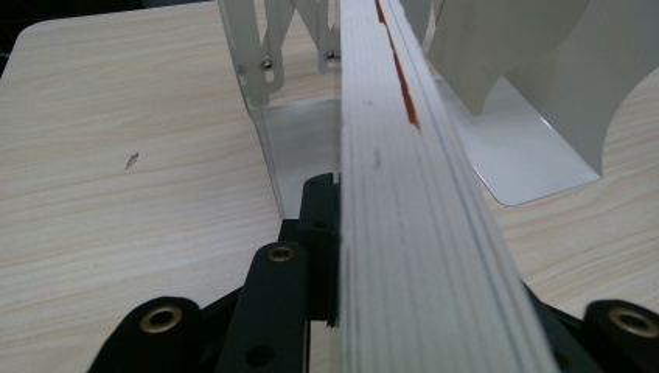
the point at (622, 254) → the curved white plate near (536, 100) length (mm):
134
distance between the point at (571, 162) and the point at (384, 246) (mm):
253
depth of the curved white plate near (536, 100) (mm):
278
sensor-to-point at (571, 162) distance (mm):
249
